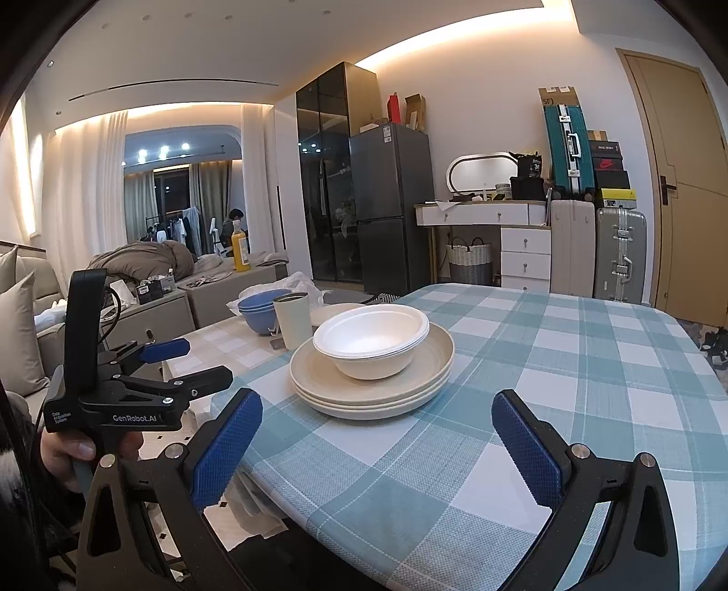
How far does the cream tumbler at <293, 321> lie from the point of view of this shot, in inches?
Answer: That's 25.5 in.
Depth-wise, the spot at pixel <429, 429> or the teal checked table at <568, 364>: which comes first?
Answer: The spot at pixel <429, 429> is closer to the camera.
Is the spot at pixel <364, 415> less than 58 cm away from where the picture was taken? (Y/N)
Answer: Y
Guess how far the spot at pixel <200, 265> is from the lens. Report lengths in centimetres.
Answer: About 205.1 cm.
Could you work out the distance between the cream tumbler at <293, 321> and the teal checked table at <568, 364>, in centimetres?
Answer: Just about 57.8 cm.
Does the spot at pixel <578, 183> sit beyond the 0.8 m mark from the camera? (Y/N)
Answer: Y
